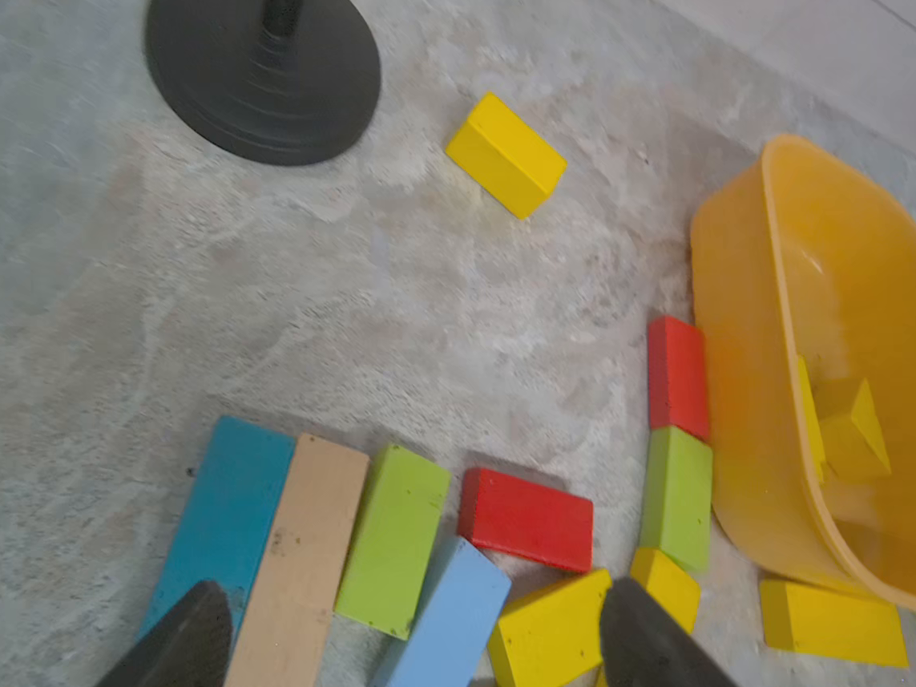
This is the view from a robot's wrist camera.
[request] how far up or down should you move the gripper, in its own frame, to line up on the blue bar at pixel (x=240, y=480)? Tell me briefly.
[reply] It's 4.9 cm down in the gripper's frame.
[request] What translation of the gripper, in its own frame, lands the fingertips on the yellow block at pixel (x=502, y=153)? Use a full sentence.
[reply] Move the gripper 4.1 cm right, 2.3 cm up and 20.7 cm forward.
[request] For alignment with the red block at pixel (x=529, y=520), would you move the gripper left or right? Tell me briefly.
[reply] I'm going with right.
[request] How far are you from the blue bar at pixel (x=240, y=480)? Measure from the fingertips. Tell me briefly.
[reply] 10.7 cm in a straight line.
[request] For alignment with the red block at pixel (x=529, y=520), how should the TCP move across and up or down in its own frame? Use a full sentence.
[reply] It's 4.5 cm right and 9.0 cm down in the gripper's frame.
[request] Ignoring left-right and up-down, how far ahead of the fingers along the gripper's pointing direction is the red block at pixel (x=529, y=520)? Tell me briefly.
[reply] Around 9.4 cm to go.
